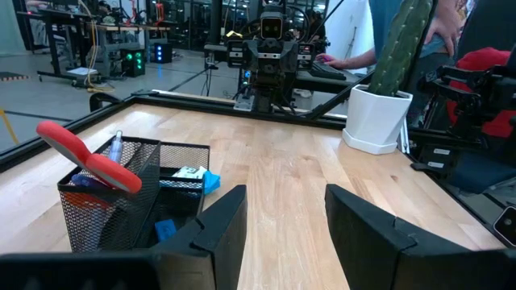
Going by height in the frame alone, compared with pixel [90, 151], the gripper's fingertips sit lower.
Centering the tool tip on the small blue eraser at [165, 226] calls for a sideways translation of 119 mm to the left.
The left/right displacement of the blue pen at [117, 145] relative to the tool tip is 152 mm to the left.
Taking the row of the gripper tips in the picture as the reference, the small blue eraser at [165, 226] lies below it.
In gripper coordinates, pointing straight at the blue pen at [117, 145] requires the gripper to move down.
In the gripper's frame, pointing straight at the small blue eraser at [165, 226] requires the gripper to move down.
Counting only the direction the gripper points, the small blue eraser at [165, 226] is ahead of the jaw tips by 153 mm.
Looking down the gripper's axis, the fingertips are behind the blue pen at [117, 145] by 145 mm.
